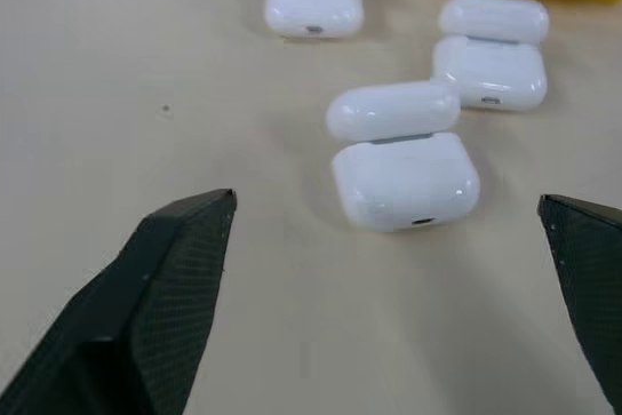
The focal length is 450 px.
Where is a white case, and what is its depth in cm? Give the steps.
Location: (500, 88)
Endpoints: (433, 69), (545, 77)
Size in pixels = √((545 − 433)² + (77 − 69)²) = 112 px
Real size ≈ 5.1 cm
Depth = focal length × real size ÷ size in pixels = 450 × 5.1 ÷ 112 = 20.5 cm
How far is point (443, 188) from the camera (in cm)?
17.2
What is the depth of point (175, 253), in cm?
6.9
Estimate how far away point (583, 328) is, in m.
0.081
